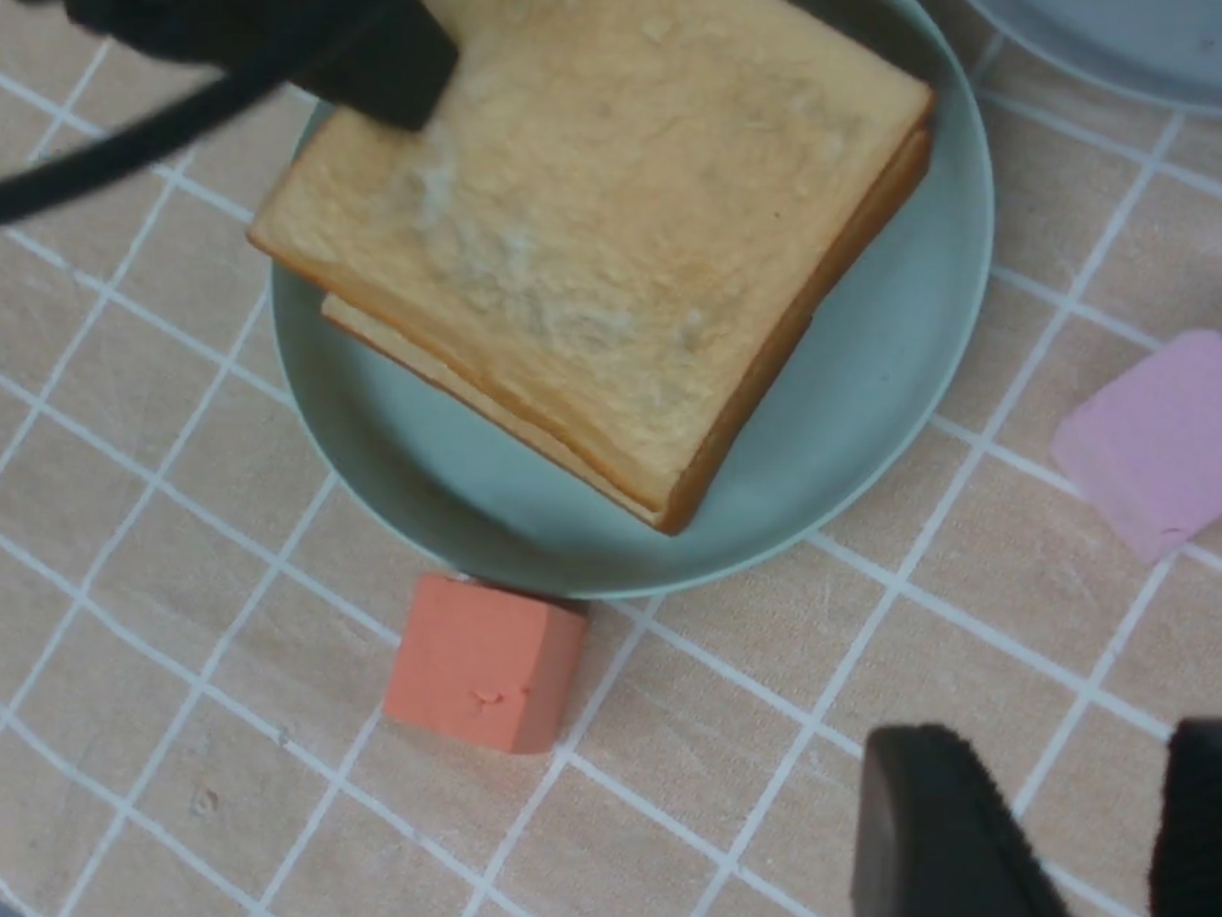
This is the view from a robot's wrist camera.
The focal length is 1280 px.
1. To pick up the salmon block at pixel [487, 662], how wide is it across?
4.3 centimeters
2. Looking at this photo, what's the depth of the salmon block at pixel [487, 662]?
30.0 centimeters
